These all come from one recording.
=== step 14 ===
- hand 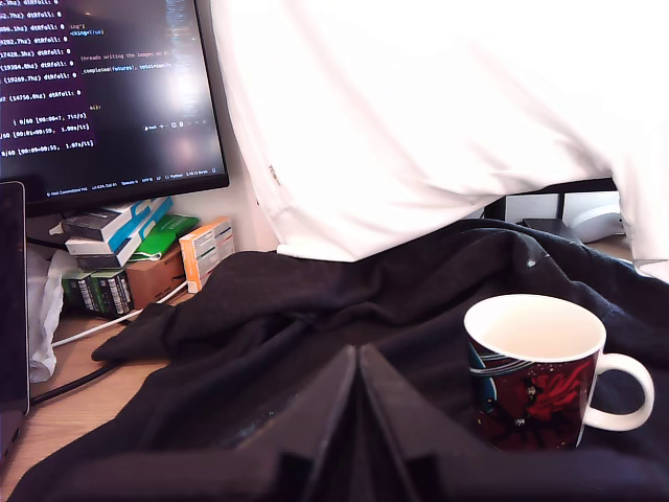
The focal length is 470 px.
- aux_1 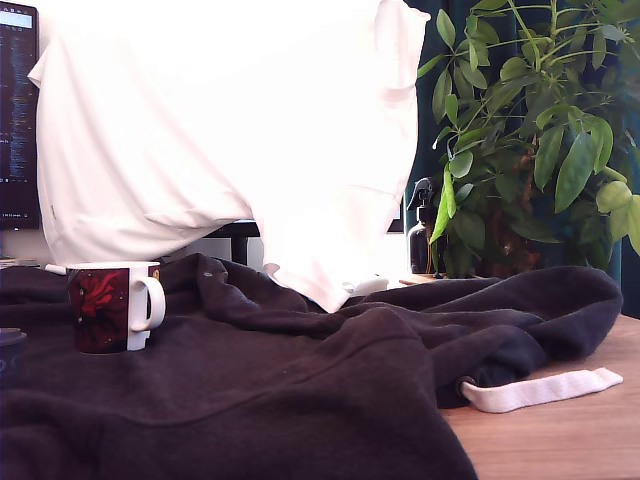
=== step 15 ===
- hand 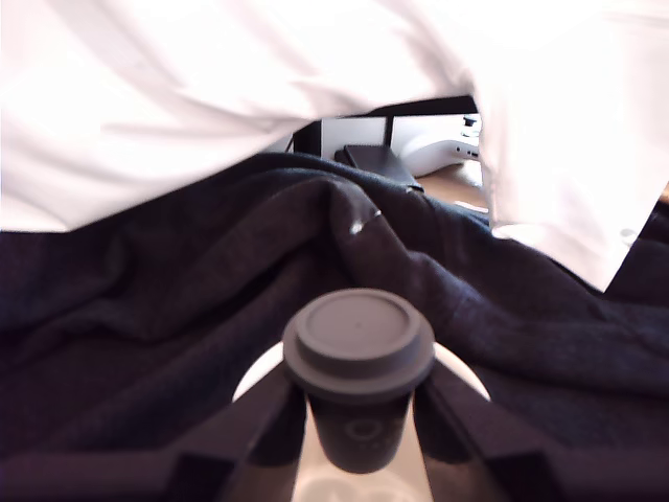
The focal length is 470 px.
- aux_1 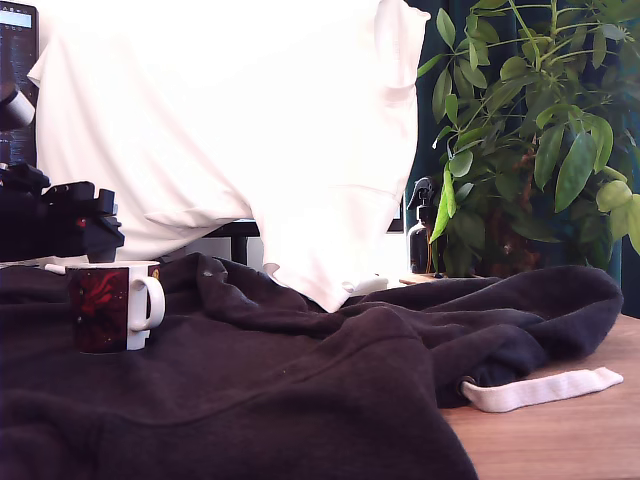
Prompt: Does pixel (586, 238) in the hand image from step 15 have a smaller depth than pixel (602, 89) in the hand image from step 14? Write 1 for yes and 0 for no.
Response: 1

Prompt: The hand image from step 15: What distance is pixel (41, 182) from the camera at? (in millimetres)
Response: 277 mm

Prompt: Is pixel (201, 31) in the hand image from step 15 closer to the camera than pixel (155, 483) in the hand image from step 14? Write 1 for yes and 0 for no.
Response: 0

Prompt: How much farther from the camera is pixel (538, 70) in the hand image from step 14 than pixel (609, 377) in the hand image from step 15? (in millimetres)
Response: 144 mm

